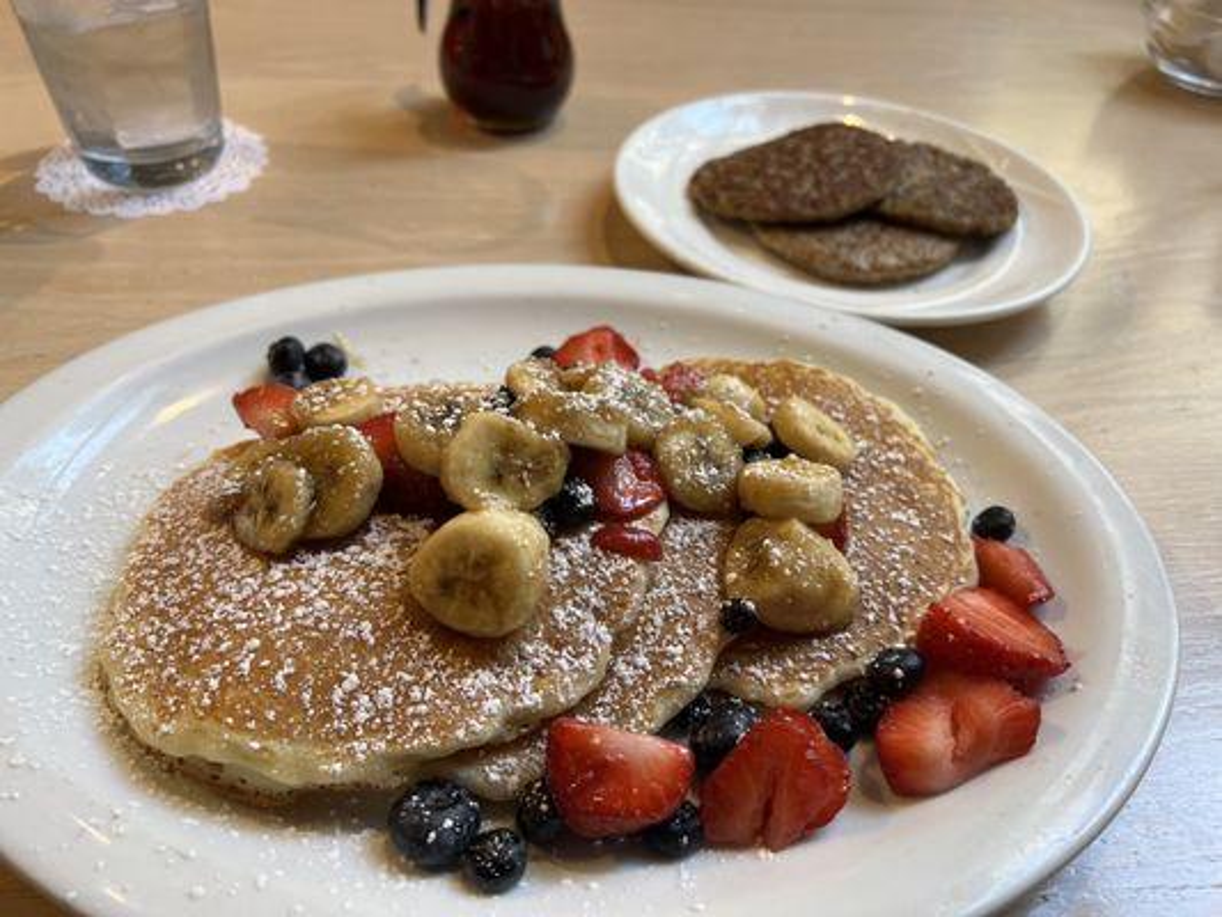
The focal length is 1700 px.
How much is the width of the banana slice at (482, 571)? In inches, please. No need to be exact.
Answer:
1 in.
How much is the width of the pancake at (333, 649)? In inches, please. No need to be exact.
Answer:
5 in.
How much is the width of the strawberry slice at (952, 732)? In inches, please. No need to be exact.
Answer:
1 in.
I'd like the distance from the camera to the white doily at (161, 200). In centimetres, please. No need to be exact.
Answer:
62 cm.
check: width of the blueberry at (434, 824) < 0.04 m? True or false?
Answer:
True.
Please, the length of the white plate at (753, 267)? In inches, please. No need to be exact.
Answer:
7 in.
